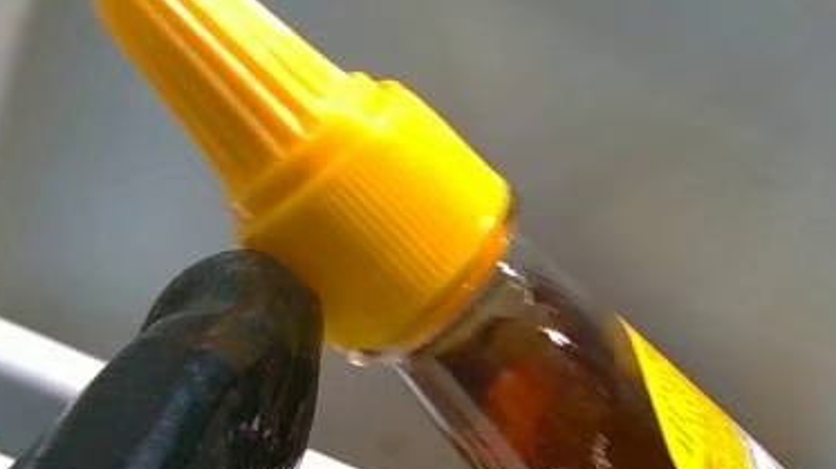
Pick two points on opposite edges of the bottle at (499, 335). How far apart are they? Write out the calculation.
Physical size ≈ 2.2 cm
Endpoints: (428, 408), (561, 274)
Size in the image = √((561 - 428)² + (408 - 274)²) = 189 px
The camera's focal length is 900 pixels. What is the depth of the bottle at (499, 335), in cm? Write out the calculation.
Depth = focal length · physical size / size in the image = 900 · 2.2 / 189 = 10.5 cm
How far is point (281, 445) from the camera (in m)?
0.08
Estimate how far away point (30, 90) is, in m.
0.14
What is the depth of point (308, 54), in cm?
9.0
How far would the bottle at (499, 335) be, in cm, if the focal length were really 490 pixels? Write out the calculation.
Depth = focal length · physical size / size in the image = 490 · 2.2 / 189 = 5.7 cm
